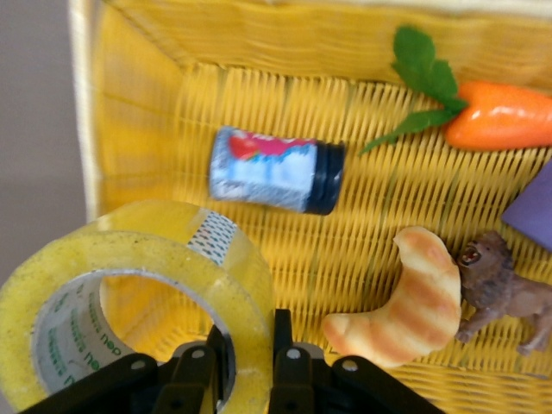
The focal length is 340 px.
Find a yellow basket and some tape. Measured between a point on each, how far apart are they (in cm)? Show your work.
Yellow basket: pixel (169, 71), depth ≈ 21.9 cm
Tape: pixel (125, 305), depth ≈ 23.5 cm
Offset across the image ≈ 16.3 cm
Depth offset = 23.5 - 21.9 = 1.6 cm
Straight-line distance = √(offset across the image² + depth offset²) = √(16.3² + 1.6²) = 16.4 cm
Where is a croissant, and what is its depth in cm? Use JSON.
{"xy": [418, 321], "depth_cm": 23.8}
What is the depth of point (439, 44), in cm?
18.1
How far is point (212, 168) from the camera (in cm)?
19.9
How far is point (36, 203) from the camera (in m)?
0.27
